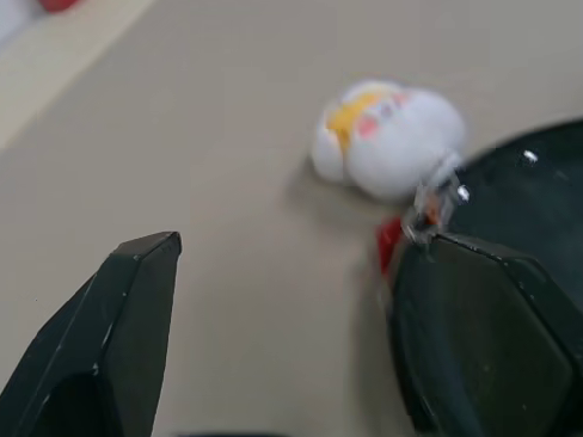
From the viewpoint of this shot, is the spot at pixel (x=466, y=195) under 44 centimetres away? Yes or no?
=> Yes
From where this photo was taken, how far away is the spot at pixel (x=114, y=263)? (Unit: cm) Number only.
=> 7.5
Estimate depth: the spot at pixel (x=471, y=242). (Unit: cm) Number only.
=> 9.4
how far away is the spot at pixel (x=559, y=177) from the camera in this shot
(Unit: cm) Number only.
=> 19.5
